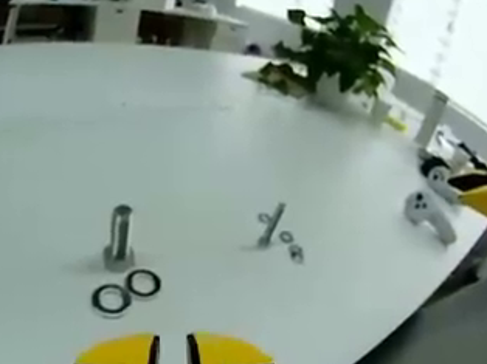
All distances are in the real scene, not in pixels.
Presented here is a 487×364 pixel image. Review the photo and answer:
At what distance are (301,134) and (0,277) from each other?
0.670m

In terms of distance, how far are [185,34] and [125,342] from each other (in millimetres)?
3879

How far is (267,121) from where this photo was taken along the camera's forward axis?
2.483 feet

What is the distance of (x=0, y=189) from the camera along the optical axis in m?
0.318

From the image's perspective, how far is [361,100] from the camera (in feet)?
4.523

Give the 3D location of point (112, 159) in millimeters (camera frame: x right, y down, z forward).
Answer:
(-188, -35, 447)

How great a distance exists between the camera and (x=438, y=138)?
133.9 cm

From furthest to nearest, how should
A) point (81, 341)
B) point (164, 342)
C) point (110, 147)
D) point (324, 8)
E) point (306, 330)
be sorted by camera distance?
point (324, 8) > point (110, 147) > point (306, 330) > point (164, 342) > point (81, 341)

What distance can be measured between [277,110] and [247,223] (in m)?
0.503

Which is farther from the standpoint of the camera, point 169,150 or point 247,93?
point 247,93

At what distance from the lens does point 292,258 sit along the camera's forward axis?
0.392 metres

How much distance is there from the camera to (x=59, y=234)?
302 mm

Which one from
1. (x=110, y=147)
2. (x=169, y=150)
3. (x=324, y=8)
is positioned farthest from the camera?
(x=324, y=8)

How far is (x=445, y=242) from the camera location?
567mm

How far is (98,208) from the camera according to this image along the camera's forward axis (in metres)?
0.355

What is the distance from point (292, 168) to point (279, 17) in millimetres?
3518

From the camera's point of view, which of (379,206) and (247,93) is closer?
(379,206)

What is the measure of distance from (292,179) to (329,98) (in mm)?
551

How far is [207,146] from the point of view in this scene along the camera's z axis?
0.565m

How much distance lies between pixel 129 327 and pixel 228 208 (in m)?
0.220

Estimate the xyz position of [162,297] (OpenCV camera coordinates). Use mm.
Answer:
(-73, 109, 286)

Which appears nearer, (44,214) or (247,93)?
(44,214)

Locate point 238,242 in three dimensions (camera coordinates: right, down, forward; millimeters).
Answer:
(-5, 71, 386)
